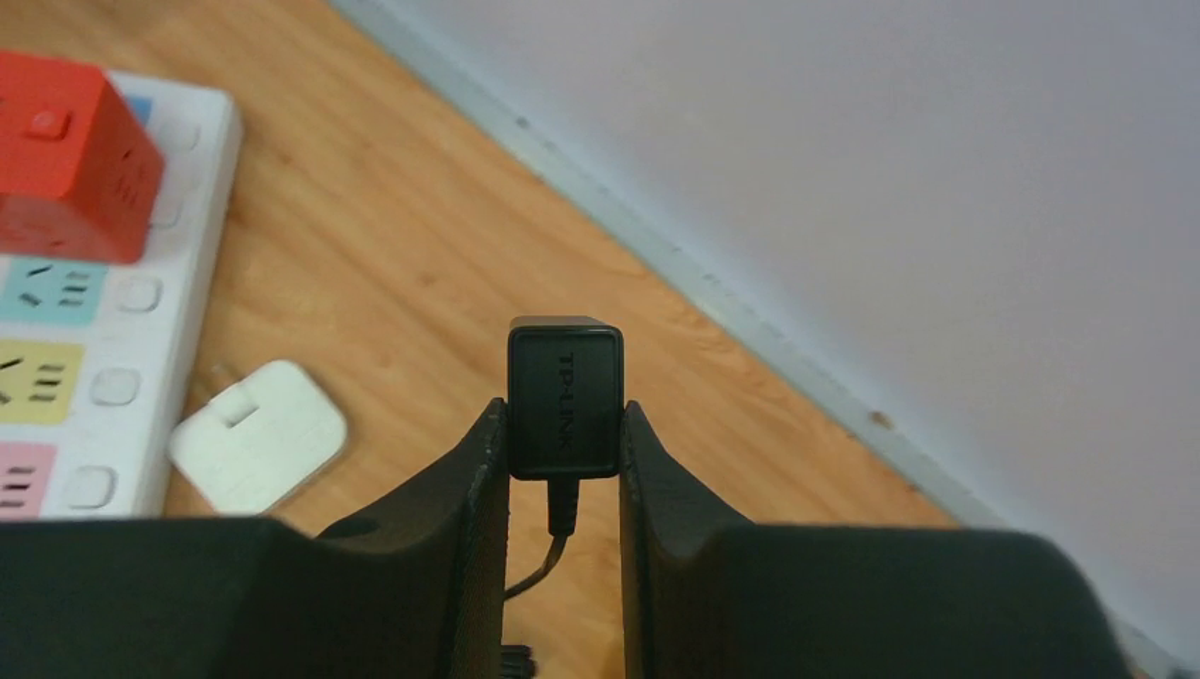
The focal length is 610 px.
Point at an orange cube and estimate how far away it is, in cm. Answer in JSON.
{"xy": [81, 159], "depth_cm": 22.3}
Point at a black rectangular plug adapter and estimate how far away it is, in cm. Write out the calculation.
Pixel: (563, 347)
Opposite edges: (566, 317), (566, 478)
Apparent span = 478 - 317 = 161 px
Physical span: about 3.6 cm
Depth = focal length * physical span / apparent span = 610 * 3.6 / 161 = 13.6 cm
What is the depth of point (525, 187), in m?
0.379
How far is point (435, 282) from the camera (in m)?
0.343
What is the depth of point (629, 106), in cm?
34.4
